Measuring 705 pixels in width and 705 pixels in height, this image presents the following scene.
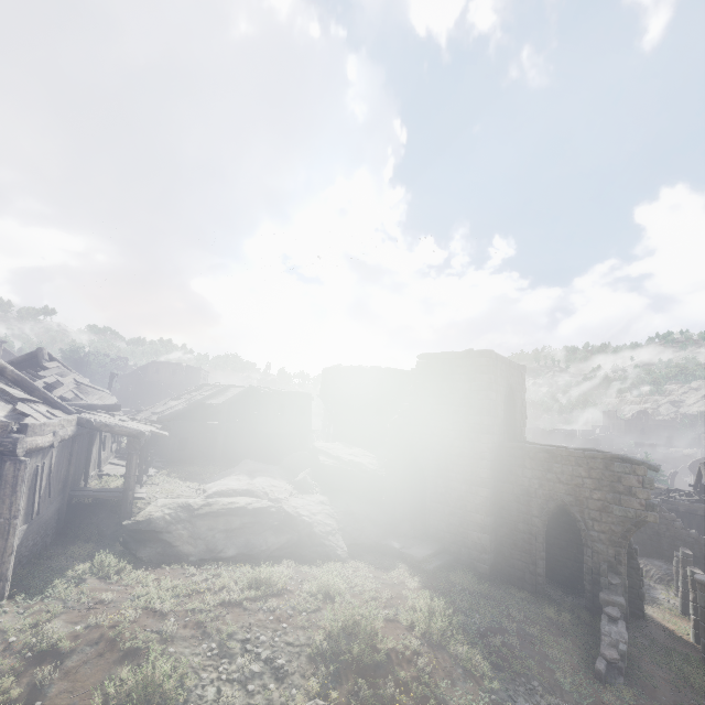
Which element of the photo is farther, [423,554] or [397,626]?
[423,554]

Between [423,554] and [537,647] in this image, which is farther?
[423,554]

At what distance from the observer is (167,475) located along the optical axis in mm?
20078

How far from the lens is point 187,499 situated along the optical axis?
14906 mm

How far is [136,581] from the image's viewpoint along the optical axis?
10.9 m

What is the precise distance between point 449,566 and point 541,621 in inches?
167

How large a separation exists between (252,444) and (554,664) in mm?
21838

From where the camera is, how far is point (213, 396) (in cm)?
2747

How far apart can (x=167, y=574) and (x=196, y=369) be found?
49789mm

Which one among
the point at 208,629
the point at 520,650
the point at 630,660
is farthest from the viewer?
the point at 630,660

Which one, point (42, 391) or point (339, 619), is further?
point (42, 391)

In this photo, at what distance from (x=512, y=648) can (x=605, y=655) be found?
2730mm

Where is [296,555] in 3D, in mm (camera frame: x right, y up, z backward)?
(-2367, -8648, -15000)

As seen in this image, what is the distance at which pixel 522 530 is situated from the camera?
643 inches

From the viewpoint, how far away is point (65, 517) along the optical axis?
13641mm

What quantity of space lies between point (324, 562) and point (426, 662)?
6093mm

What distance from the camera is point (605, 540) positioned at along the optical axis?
14359mm

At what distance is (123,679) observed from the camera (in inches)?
278

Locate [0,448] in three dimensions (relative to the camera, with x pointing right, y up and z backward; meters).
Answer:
(-9.02, -2.47, -9.03)

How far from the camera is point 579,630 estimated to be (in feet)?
41.7

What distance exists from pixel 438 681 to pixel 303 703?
11.5ft

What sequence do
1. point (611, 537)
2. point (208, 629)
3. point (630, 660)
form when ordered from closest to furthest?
point (208, 629), point (630, 660), point (611, 537)

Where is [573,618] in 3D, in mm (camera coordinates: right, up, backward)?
(8596, -10353, -13719)
